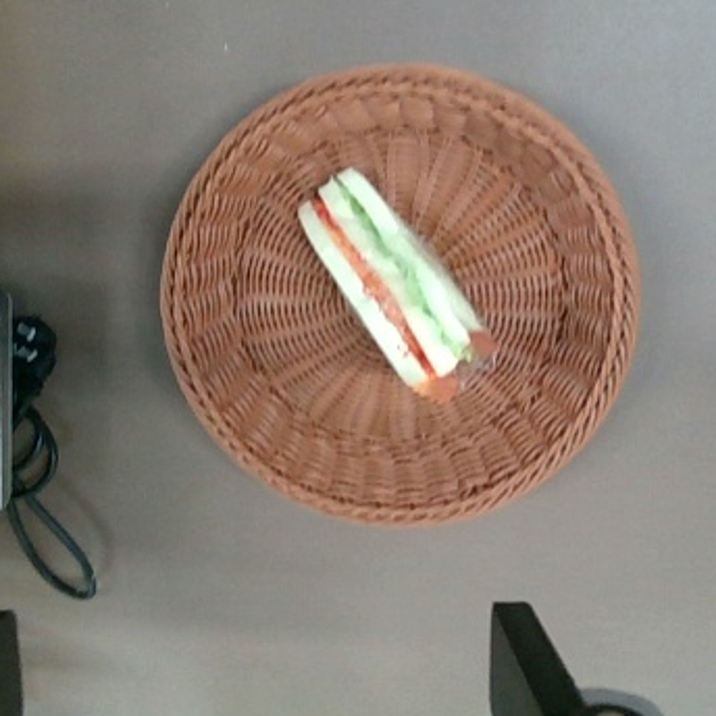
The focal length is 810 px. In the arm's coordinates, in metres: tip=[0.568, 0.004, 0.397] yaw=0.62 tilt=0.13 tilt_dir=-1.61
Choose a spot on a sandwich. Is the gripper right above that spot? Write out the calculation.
Sandwich: pixel (390, 277)
Spot straight below the gripper: (379, 300)
Error right in the image ≈ 0.005 m
Error up in the image ≈ 0.011 m
Image right, in the arm's axes = (cos(yaw), sin(yaw)) = (cos(0.62), sin(0.62)) = (0.814, 0.581)
Image up, in the arm's axes = (-sin(yaw), cos(yaw)) = (-0.581, 0.814)
Move = error right × image right + error up × image up = 0.005 × (0.814, 0.581) + 0.011 × (-0.581, 0.814) = (-0.002, 0.012) m
New position = tip + move = (0.568, 0.004) + (-0.002, 0.012) = (0.566, 0.016) m
Distance to move = √((-0.002)² + 0.012²) = 0.012 m
Lined up (within 0.02 m)? 0.012 < 0.02, so yes
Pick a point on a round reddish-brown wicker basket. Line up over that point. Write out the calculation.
Round reddish-brown wicker basket: pixel (236, 377)
Spot straight below the gripper: (379, 300)
Error right in the image ≈ -0.101 m
Error up in the image ≈ -0.071 m
Image right, in the arm's axes = (cos(yaw), sin(yaw)) = (cos(0.62), sin(0.62)) = (0.814, 0.581)
Image up, in the arm's axes = (-sin(yaw), cos(yaw)) = (-0.581, 0.814)
Move = error right × image right + error up × image up = -0.101 × (0.814, 0.581) + (-0.071) × (-0.581, 0.814) = (-0.041, -0.116) m
New position = tip + move = (0.568, 0.004) + (-0.041, -0.116) = (0.527, -0.112) m
Distance to move = √((-0.041)² + (-0.116)²) = 0.123 m
Already lined up (within 0.02 m)? 0.123 ≥ 0.02, so no
